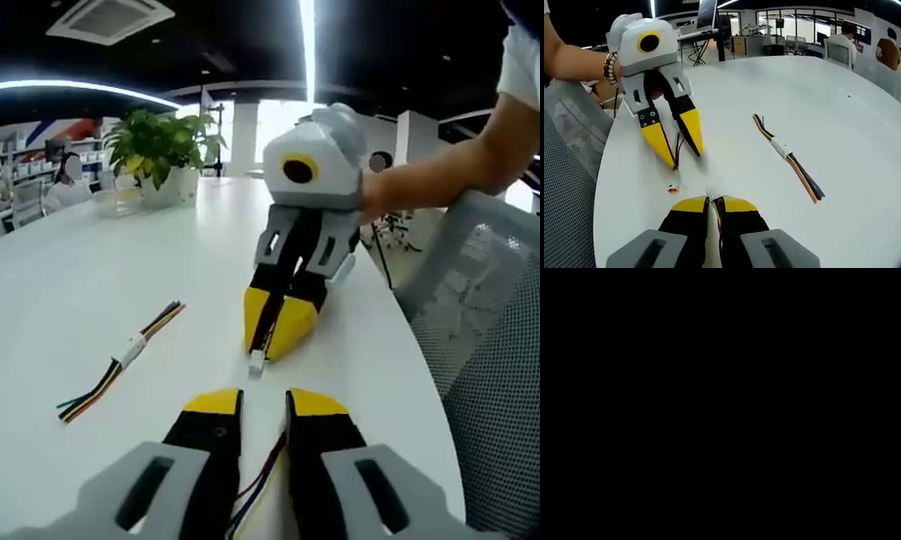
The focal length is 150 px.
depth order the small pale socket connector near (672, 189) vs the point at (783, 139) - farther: The point at (783, 139).
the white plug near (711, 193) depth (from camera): 13.8cm.
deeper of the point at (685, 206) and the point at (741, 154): The point at (741, 154).
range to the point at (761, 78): 38.9cm.
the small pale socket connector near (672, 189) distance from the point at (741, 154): 9.0cm.
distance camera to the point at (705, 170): 16.1cm.
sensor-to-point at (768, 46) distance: 410.8cm.
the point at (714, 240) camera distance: 10.0cm.
